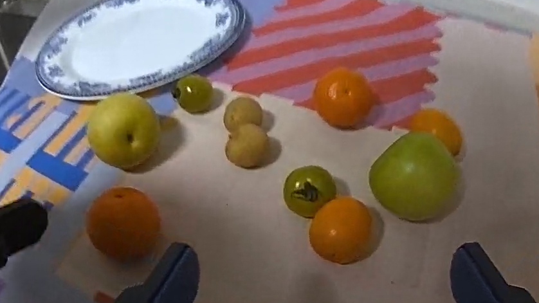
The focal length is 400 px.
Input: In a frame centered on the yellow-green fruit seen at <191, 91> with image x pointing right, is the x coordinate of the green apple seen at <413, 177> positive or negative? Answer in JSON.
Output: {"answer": "positive"}
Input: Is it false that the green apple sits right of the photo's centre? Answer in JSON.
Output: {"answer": "no"}
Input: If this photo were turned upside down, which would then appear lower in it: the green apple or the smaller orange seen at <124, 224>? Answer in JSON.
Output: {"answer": "the green apple"}
